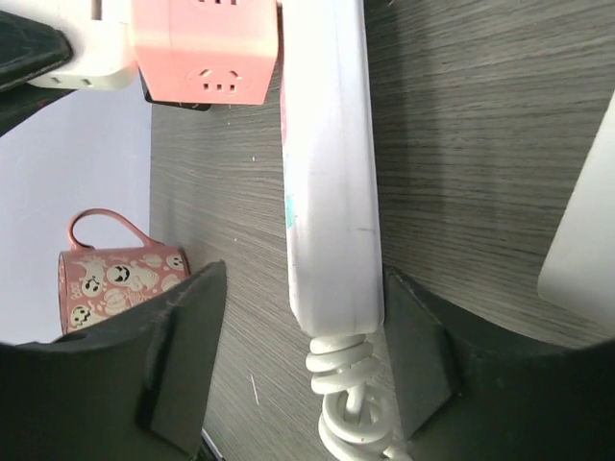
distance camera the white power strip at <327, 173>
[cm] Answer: Roughly 13.6 centimeters.
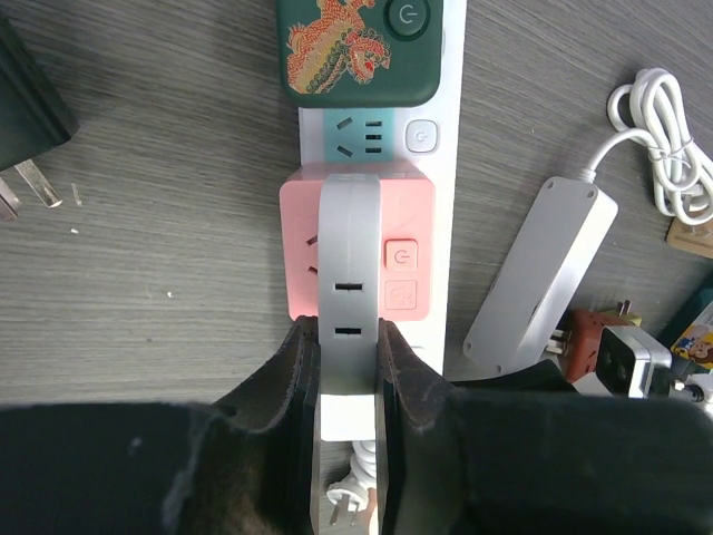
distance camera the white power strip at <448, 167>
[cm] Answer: Roughly 19.7 centimeters.
